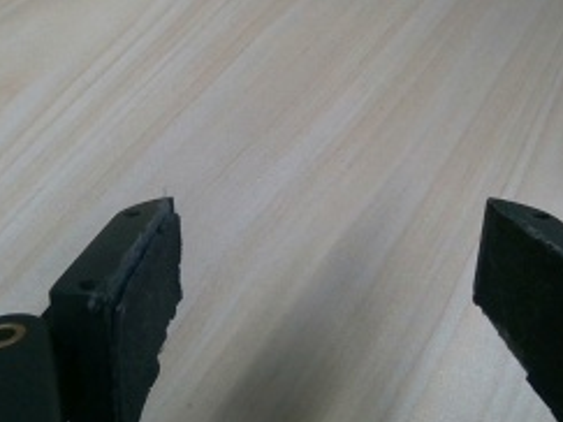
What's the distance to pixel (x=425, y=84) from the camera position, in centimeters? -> 18.6 cm.
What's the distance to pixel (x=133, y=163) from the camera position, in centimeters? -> 16.2 cm.
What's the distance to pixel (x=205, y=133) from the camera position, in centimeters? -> 16.9 cm.
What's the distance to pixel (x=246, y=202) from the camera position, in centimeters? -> 16.1 cm.
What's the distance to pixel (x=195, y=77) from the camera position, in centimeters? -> 17.8 cm.
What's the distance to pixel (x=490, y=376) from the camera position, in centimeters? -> 14.6 cm.
